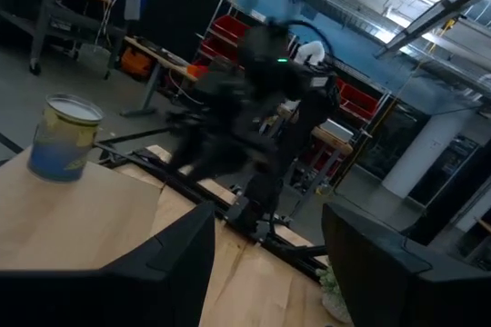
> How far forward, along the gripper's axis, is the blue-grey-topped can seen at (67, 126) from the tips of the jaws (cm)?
25.0 cm
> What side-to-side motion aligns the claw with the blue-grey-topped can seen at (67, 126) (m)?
0.227 m left
